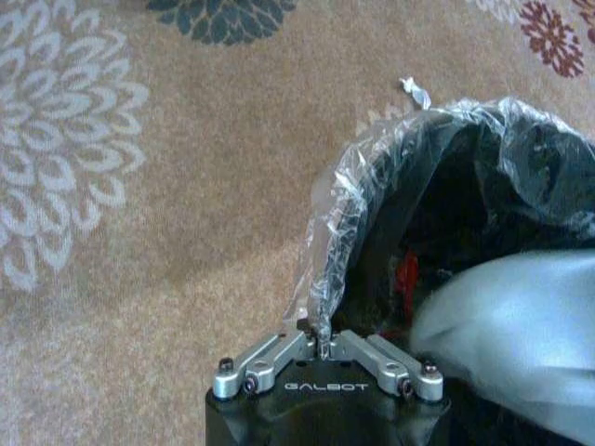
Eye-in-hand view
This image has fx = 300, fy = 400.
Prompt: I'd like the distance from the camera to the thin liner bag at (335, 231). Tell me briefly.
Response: Around 160 mm.

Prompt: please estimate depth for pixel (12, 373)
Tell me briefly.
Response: Depth: 360 mm.

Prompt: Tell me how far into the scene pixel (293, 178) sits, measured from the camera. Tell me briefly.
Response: 526 mm.

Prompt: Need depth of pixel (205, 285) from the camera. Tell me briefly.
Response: It's roughly 441 mm from the lens.

